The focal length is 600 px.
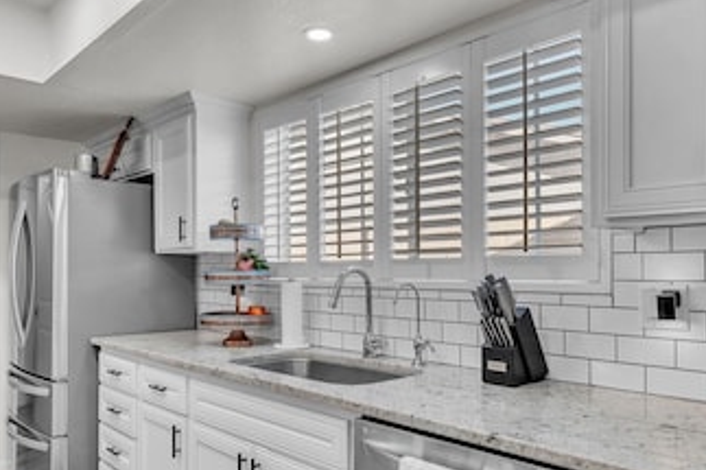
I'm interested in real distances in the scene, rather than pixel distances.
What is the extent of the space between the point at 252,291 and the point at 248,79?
46.4 inches

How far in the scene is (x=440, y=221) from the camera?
94.4 inches

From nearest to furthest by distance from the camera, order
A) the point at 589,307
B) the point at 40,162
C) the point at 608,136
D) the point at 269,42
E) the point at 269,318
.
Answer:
1. the point at 608,136
2. the point at 589,307
3. the point at 269,42
4. the point at 269,318
5. the point at 40,162

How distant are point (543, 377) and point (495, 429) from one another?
2.17 ft

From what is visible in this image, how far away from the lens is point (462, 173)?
7.61ft

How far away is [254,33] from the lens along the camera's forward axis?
239 centimetres

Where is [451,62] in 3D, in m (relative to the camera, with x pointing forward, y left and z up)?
(2.37, -0.38, 0.66)

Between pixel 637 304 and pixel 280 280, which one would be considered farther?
pixel 280 280

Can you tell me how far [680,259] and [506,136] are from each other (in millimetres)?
721

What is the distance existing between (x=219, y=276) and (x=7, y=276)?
1616 millimetres

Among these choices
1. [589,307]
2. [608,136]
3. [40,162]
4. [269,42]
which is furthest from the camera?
[40,162]

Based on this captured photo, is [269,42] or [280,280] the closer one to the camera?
[269,42]

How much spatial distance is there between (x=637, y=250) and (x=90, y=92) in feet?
8.74

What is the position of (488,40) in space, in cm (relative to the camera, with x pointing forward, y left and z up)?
(224, -49, 71)

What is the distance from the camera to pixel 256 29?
234 cm

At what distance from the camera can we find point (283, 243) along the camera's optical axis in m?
3.16

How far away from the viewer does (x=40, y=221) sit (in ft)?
10.7

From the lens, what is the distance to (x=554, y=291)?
2.02 m

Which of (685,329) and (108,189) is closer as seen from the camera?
(685,329)

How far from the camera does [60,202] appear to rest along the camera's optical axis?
3.18 metres

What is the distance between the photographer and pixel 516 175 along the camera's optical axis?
2.15 meters

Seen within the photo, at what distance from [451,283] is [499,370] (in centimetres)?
47

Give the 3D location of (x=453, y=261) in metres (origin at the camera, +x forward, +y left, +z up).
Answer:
(2.34, -0.39, -0.11)
